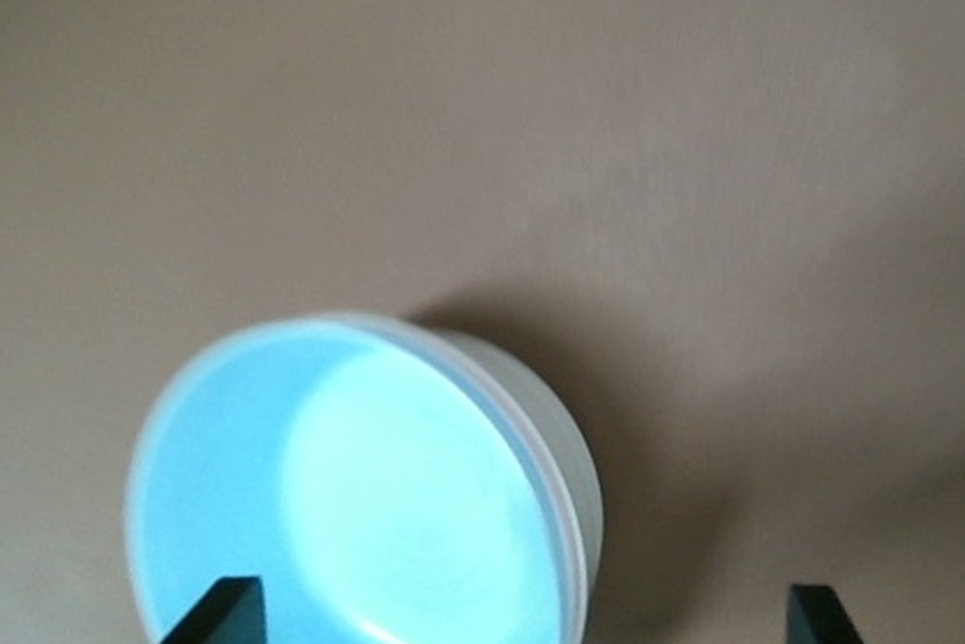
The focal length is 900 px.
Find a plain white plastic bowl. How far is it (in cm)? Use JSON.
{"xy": [368, 462], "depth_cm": 26.2}
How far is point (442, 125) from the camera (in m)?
0.26
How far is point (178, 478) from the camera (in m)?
0.24
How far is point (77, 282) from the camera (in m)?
0.32
